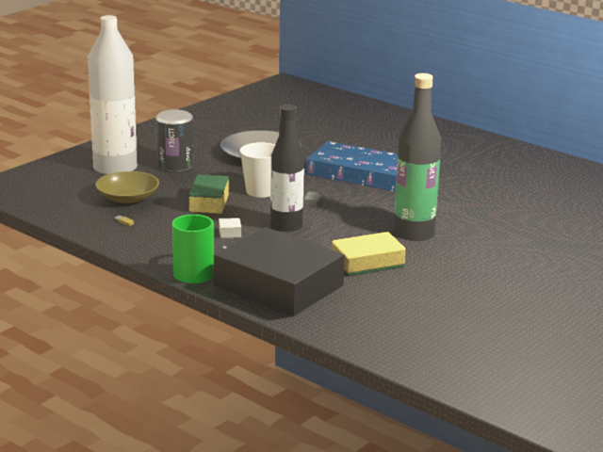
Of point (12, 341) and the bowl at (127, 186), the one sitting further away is point (12, 341).
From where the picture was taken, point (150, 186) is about 2.54 metres away.
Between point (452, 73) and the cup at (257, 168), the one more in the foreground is the cup at (257, 168).
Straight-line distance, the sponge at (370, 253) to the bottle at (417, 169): 0.19 metres.
